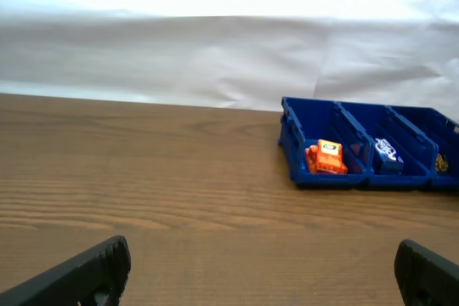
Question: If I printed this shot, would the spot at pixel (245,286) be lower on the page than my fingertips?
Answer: yes

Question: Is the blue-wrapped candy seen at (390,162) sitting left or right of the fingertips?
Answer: right

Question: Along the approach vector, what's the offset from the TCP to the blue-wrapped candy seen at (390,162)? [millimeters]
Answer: 290mm

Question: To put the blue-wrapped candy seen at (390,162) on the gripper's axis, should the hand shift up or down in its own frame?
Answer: down

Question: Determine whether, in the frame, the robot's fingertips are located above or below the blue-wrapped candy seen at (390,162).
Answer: below

